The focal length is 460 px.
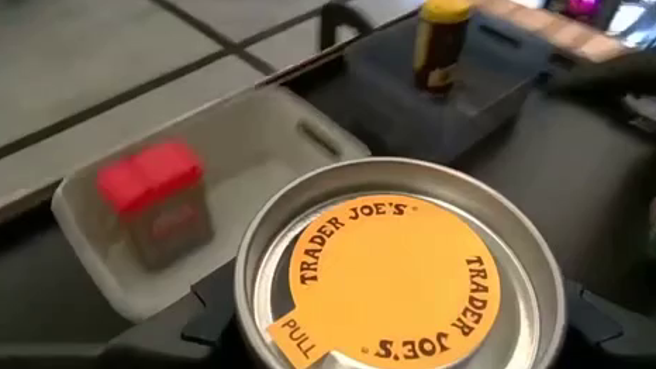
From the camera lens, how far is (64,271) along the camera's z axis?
14.22 inches

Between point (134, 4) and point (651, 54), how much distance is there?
2873 mm

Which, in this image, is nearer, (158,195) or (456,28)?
(158,195)

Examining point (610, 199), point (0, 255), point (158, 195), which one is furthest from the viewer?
point (610, 199)

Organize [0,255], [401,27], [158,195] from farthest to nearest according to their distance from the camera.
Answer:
1. [401,27]
2. [0,255]
3. [158,195]

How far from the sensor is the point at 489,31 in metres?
0.525

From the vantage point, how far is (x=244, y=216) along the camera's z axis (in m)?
0.402

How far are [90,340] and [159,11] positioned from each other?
2565mm

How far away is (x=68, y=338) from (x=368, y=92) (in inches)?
12.71

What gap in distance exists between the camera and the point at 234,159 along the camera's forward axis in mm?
424

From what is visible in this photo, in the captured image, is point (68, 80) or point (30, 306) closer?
point (30, 306)

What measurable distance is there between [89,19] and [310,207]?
112.36 inches

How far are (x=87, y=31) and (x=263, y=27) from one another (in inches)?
36.29

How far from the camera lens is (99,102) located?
193.4 centimetres

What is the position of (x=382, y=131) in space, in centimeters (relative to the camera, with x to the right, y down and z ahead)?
(5.5, -5.4, 46.2)

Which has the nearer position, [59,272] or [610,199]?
[59,272]

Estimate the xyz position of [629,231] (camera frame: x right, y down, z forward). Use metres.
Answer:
(0.271, 0.042, 0.407)

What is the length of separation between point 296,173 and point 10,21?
8.973ft

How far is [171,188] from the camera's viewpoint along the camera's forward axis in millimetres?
321

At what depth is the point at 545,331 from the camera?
0.220ft

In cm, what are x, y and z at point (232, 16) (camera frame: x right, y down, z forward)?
(-53.0, -93.7, 251.4)

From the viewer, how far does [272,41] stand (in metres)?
2.327

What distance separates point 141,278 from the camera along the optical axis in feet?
1.156
